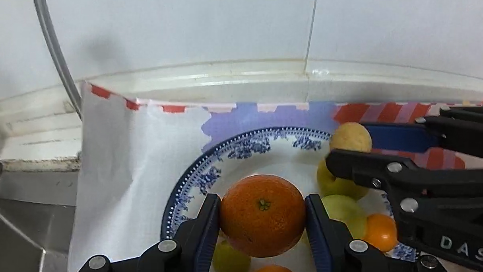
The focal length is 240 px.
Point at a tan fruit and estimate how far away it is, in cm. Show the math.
Pixel: (351, 137)
Endpoints: (332, 135), (371, 138)
Apparent span = √((371 - 332)² + (138 - 135)²) = 39 px
Physical span ≈ 2.4 cm
Distance from the camera = focal length · physical span / apparent span = 240 · 2.4 / 39 = 14.8 cm
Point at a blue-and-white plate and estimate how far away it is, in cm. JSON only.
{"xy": [202, 186], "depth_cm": 20.8}
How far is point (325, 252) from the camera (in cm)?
7.7
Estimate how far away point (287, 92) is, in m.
0.285
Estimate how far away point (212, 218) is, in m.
0.095
